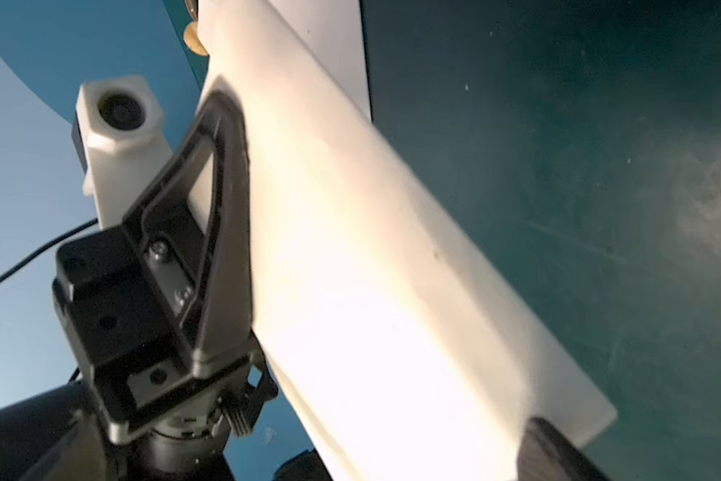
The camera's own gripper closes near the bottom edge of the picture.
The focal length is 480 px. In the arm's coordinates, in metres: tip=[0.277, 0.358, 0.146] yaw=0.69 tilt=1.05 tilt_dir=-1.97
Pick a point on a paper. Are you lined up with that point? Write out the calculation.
Paper: at (407, 345)
Where the gripper would land if lowered straight down: (431, 363)
Gap right in the picture ≈ -0.006 m
Gap up in the picture ≈ -0.003 m
Picture right, in the arm's axes = (cos(yaw), sin(yaw)) = (cos(0.69), sin(0.69)) = (0.771, 0.637)
Picture up, in the arm's axes = (-sin(yaw), cos(yaw)) = (-0.637, 0.771)
Move = gap right × picture right + gap up × picture up = -0.006 × (0.771, 0.637) + (-0.003) × (-0.637, 0.771) = (-0.003, -0.006) m
Target = tip + move = (0.277, 0.358) + (-0.003, -0.006) = (0.274, 0.352) m
Distance to move = √((-0.003)² + (-0.006)²) = 0.007 m
Lined up (within 0.02 m)? 0.007 < 0.02, so yes
